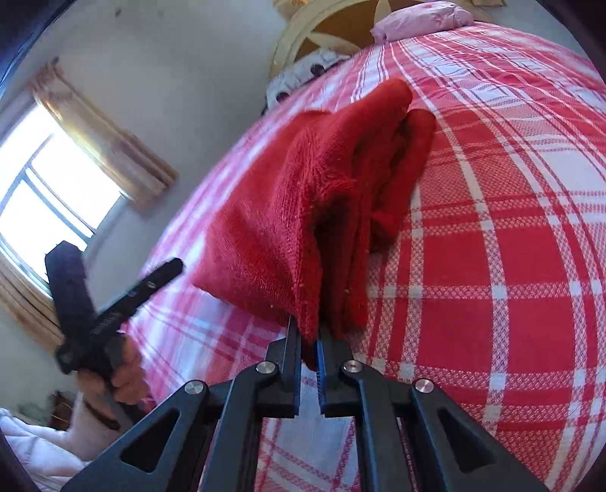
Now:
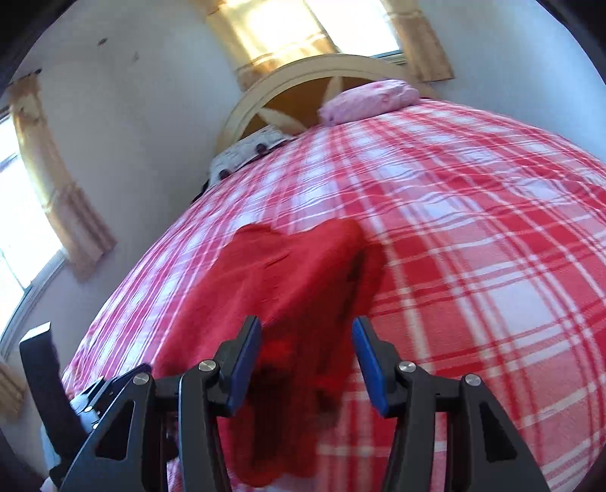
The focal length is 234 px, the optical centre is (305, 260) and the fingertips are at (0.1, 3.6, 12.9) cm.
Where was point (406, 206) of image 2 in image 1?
[459, 91]
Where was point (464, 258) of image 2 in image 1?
[515, 127]
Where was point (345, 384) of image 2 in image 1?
[399, 223]
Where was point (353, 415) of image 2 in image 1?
[407, 253]
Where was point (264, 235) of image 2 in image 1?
[317, 117]
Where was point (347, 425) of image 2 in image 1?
[399, 263]
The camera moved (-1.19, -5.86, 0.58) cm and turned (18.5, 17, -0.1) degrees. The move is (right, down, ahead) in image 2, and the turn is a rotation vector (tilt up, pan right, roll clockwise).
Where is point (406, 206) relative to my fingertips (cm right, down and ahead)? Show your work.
Same point in image 1: (459, 91)
Lens distortion: too large to triangulate
Estimated depth ~ 27.7 cm
Right of the camera ~ 13.2 cm
Down from the camera ~ -7.1 cm
Offset = (right, down, depth) - fingertips = (13.2, -7.1, 27.7) - (0.1, 3.6, 12.9) = (13.1, -10.7, 14.8) cm
Would the fingertips close on that exact spot? no
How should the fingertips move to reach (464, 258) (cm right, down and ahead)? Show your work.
Same point in image 1: (515, 127)
Lens distortion: too large to triangulate
Estimated depth ~ 16.8 cm
Right of the camera ~ 13.8 cm
Down from the camera ~ -0.2 cm
Offset = (right, down, depth) - fingertips = (13.8, -0.2, 16.8) - (0.1, 3.6, 12.9) = (13.7, -3.8, 3.9) cm
Would the fingertips close on that exact spot? no
